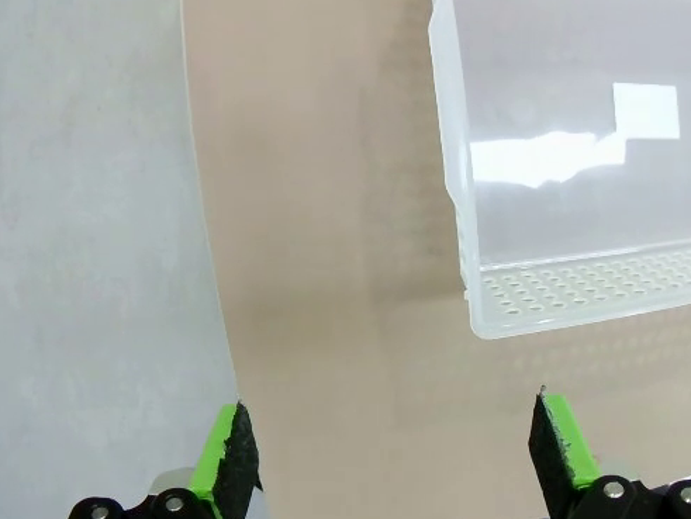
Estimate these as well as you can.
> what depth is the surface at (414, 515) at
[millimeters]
~335 mm
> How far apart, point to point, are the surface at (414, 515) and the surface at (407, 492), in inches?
~0.9 in
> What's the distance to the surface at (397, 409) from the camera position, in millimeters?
~317 mm
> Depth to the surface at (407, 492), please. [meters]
~0.330 m
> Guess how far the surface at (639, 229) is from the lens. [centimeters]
~29.0 cm
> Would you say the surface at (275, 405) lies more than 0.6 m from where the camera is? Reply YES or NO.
NO
